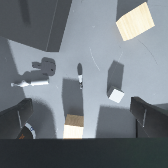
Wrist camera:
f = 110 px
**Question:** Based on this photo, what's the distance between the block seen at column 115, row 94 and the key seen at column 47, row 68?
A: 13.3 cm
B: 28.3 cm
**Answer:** A

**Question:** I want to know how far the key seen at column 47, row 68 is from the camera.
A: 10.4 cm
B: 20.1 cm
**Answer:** B

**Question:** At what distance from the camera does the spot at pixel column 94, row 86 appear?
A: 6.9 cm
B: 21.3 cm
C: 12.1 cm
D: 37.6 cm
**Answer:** B

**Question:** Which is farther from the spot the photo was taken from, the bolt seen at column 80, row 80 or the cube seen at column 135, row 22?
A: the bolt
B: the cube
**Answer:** A

